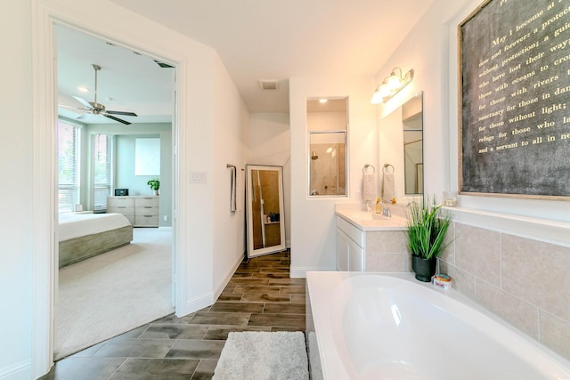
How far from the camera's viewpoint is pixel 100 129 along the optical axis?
5734 millimetres

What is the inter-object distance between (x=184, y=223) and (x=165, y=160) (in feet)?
14.3

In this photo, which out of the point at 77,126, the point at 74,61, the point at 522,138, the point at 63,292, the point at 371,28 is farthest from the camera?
the point at 77,126

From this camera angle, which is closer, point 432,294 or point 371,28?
point 432,294

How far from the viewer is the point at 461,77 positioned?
1329 millimetres

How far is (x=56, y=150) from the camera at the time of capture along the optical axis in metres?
1.43

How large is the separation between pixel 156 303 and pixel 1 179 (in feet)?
5.07

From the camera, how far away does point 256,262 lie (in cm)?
336

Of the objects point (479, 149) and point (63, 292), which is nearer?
point (479, 149)

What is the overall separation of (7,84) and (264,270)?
2829 millimetres

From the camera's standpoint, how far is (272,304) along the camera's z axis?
2119 mm

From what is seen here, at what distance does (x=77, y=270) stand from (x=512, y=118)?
464 centimetres

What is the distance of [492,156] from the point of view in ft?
3.72

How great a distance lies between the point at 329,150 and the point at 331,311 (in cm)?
221

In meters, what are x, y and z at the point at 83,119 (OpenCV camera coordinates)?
(-5.09, -1.78, 5.32)

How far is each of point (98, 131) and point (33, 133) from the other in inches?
227

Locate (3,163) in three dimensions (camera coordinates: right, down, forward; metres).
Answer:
(-1.65, -0.16, 1.23)

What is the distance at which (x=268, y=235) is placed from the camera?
3.81 metres

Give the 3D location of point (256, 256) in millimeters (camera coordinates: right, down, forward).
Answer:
(-493, 1139, 3592)

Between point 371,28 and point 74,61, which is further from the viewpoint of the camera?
point 74,61

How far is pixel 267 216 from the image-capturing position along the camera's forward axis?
12.5ft

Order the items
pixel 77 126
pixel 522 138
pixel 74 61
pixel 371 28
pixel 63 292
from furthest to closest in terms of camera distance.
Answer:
pixel 77 126 → pixel 74 61 → pixel 63 292 → pixel 371 28 → pixel 522 138

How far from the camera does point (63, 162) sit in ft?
16.8
